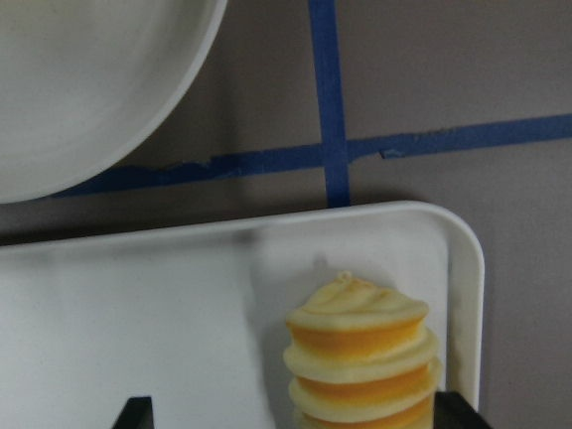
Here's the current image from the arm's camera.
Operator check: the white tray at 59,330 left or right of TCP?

left

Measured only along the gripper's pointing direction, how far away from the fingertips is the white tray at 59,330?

56 mm

